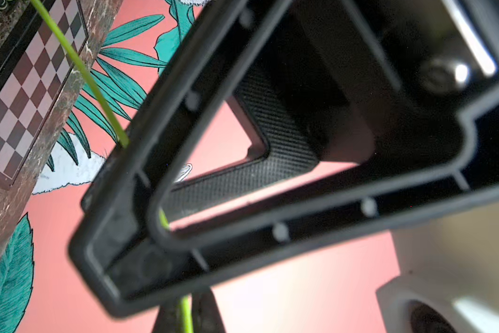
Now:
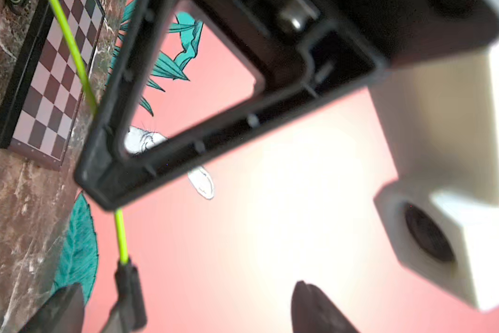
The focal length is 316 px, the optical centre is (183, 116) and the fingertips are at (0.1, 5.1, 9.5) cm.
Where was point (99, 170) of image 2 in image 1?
[114, 244]
